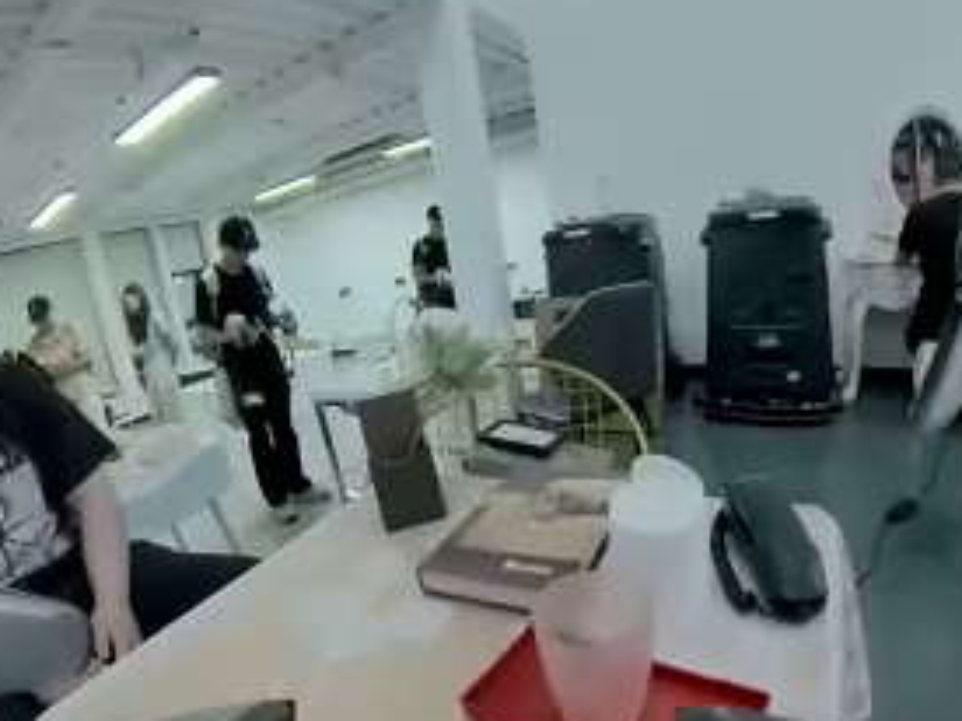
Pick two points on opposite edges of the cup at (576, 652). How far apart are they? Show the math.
True size ≈ 7.1 cm
Edges: (536, 652), (652, 652)
Size in pixels = 652 − 536 = 116 px
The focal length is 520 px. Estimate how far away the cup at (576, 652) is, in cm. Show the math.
Depth = focal length × true size ÷ size in pixels = 520 × 7.1 ÷ 116 = 31.8 cm
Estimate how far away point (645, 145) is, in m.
2.770
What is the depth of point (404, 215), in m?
4.829
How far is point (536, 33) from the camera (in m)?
2.819
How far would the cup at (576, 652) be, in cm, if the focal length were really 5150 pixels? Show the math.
Depth = focal length × true size ÷ size in pixels = 5150 × 7.1 ÷ 116 = 315.2 cm
